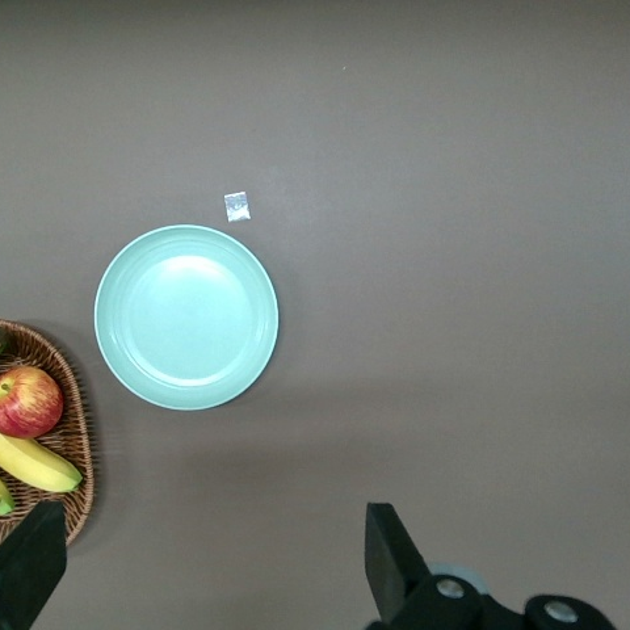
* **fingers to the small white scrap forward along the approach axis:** 40.6 centimetres
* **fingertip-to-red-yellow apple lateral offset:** 22.0 centimetres left
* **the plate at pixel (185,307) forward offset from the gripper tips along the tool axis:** 40.0 centimetres
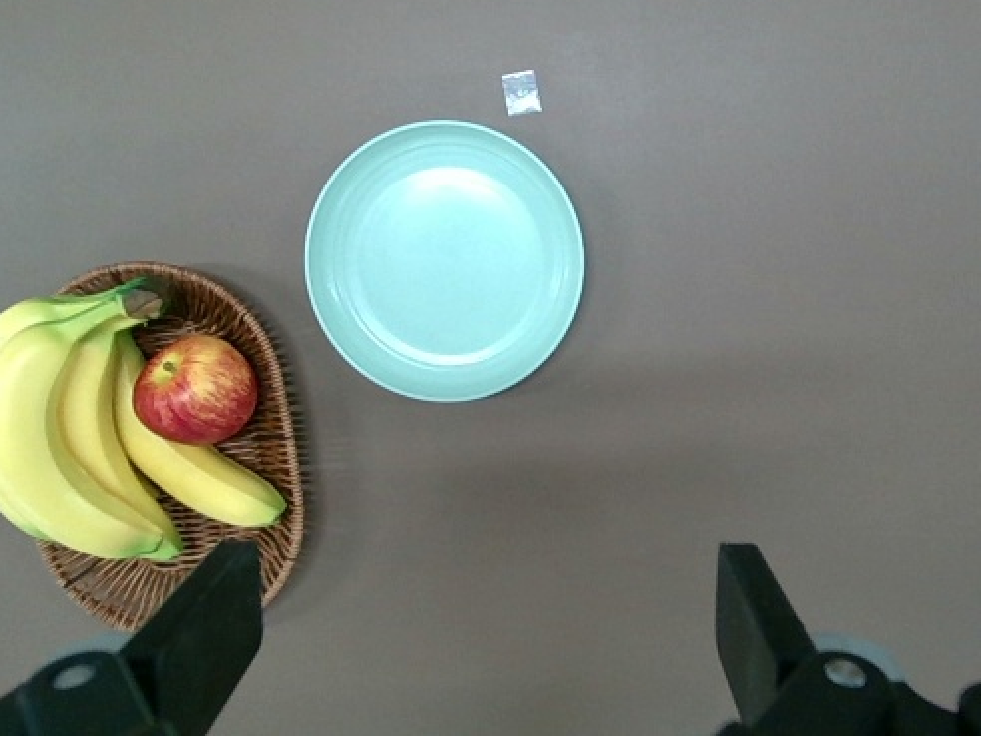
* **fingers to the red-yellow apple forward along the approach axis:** 34.5 centimetres
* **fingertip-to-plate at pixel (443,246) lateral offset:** 6.0 centimetres left
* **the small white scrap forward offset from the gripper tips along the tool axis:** 40.6 centimetres
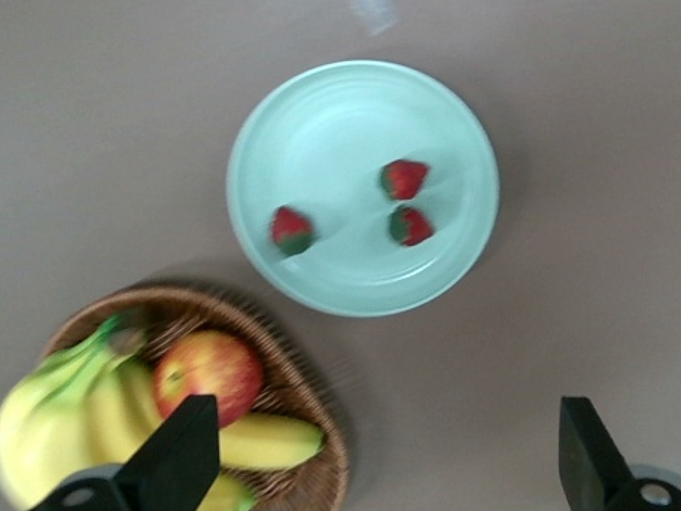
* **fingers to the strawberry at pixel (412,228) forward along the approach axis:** 27.5 centimetres
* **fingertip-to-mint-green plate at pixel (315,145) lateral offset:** 7.6 centimetres left
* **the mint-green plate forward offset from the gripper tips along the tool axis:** 28.1 centimetres
